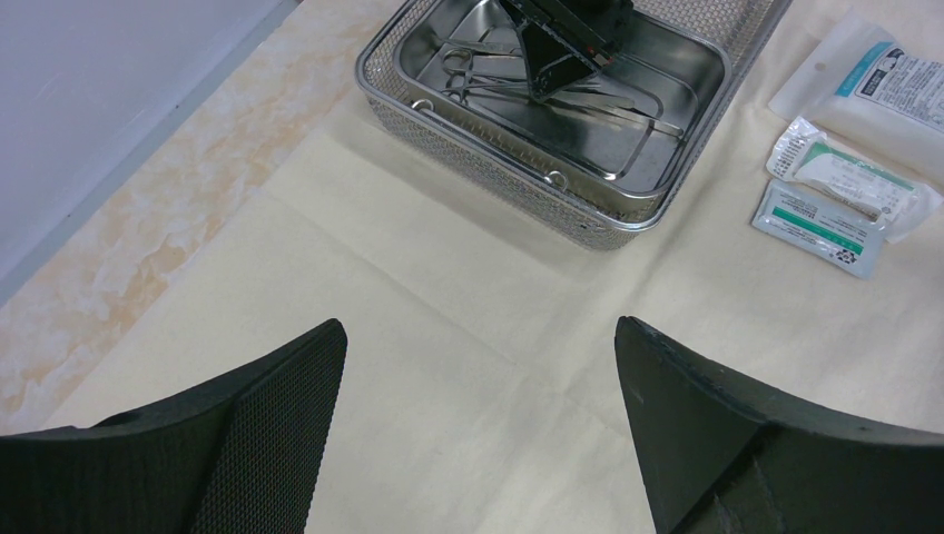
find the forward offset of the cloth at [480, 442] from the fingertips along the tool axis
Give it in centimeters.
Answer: 4 centimeters
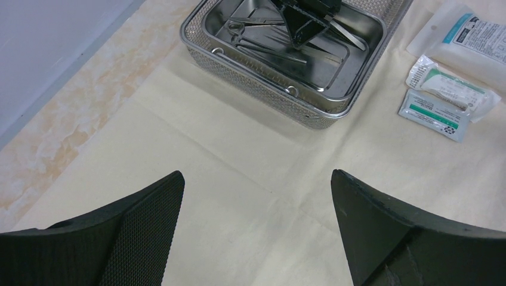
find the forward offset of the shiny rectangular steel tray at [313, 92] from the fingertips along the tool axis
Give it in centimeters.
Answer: 18 centimeters
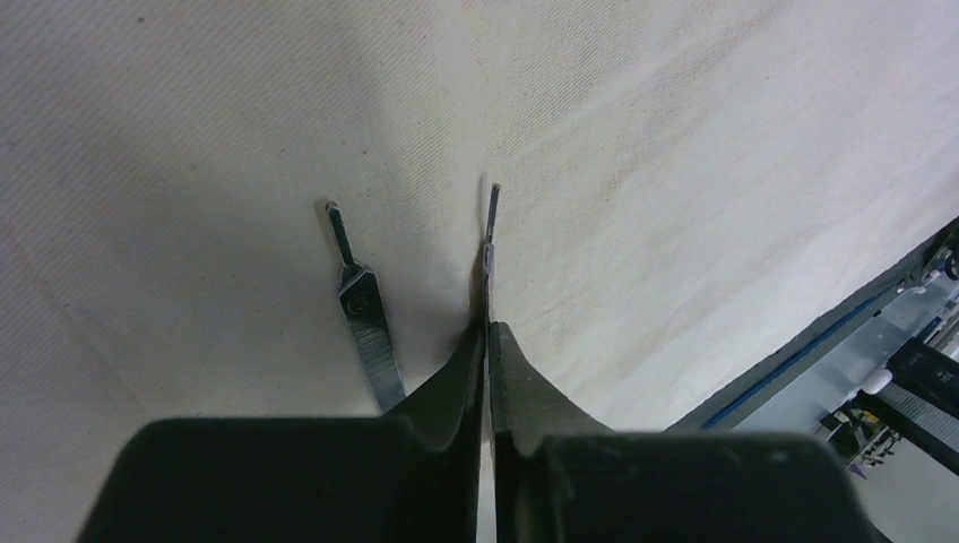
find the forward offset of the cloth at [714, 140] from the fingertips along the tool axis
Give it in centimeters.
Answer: 5 centimeters
